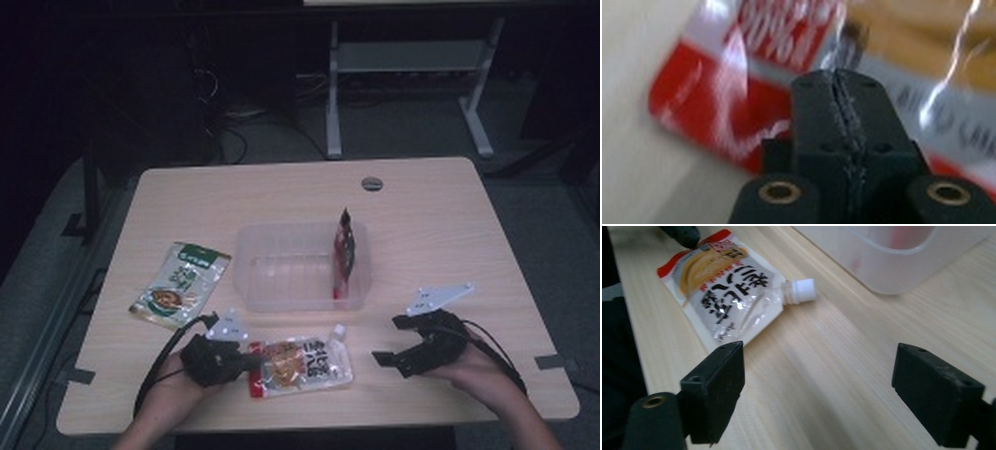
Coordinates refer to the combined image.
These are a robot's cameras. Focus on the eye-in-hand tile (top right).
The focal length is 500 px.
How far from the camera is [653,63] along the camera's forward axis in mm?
123

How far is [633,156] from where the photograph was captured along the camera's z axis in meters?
0.116

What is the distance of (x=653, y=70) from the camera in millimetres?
123

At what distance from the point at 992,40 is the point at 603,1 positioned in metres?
0.097

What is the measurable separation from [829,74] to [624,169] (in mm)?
53

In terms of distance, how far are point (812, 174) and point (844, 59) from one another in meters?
0.044

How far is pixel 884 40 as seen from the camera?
0.114 metres

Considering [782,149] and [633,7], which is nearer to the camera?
[782,149]

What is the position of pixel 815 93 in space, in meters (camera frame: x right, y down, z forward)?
(0.003, -0.003, 0.090)

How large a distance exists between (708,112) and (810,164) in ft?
0.160

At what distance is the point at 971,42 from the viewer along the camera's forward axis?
11.7 cm

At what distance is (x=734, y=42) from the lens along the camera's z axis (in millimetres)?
118

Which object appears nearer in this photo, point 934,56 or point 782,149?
point 782,149

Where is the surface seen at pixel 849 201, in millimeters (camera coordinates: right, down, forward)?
(7, 13, 73)

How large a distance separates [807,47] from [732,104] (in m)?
0.022

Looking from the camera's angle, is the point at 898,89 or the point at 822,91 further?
the point at 898,89

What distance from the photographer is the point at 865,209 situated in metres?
0.073

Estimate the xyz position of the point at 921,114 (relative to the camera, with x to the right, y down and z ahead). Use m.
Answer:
(0.027, 0.000, 0.113)

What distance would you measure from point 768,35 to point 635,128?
0.127 ft

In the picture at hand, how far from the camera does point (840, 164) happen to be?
0.072 m

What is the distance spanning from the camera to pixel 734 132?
0.115m
